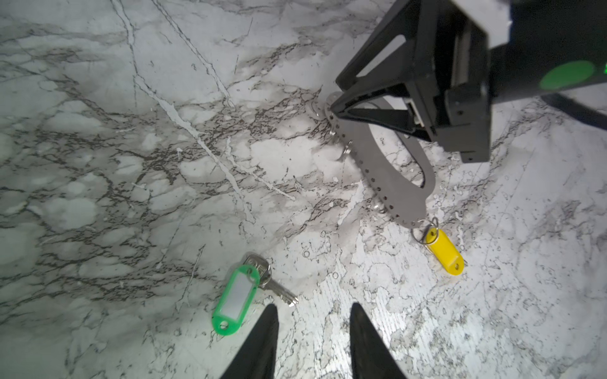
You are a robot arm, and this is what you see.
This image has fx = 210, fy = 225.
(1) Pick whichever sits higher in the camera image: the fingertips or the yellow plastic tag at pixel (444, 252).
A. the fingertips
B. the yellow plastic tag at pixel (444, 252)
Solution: B
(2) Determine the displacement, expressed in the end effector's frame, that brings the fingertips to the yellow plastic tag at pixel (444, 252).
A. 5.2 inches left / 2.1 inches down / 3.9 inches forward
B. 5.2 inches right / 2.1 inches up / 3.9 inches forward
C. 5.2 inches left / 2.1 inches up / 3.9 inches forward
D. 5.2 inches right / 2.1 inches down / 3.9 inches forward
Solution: D
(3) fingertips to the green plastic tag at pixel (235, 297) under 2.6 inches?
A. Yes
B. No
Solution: B
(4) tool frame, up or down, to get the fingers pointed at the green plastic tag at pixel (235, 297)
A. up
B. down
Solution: B
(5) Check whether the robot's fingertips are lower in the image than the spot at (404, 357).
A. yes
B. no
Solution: B
